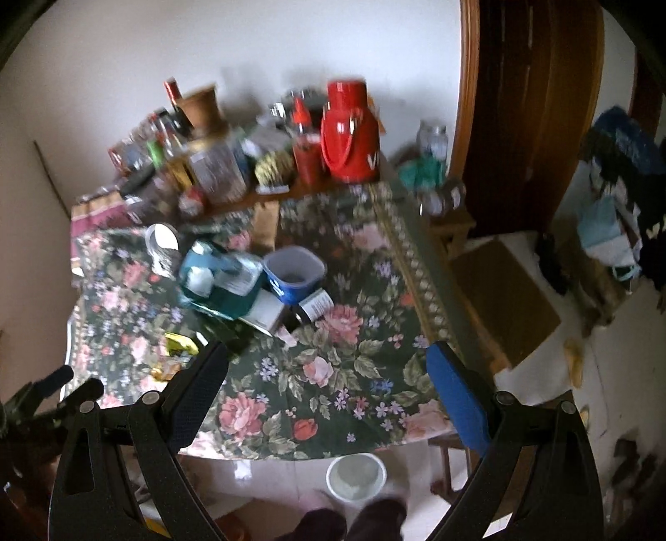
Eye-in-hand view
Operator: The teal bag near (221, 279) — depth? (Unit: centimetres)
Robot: The depth is 30.9 cm.
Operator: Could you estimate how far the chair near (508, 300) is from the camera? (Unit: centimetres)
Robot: Approximately 55.7 cm.
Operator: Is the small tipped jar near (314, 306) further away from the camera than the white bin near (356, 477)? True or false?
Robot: false
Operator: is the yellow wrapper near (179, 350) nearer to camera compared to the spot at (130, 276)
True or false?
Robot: true
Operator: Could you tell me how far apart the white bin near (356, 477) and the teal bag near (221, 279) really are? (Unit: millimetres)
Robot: Looks like 853 mm.
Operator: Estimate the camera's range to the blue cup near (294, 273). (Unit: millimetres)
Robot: It's about 309 mm away.
